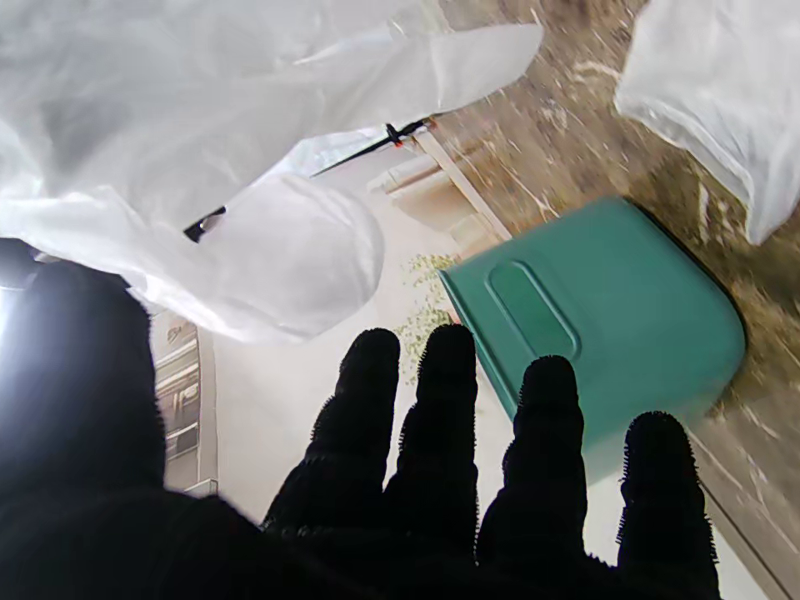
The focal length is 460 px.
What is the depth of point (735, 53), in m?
0.182
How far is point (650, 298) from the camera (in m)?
0.273
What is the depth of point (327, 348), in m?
0.864
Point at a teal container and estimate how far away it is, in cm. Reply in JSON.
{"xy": [591, 292], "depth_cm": 28.2}
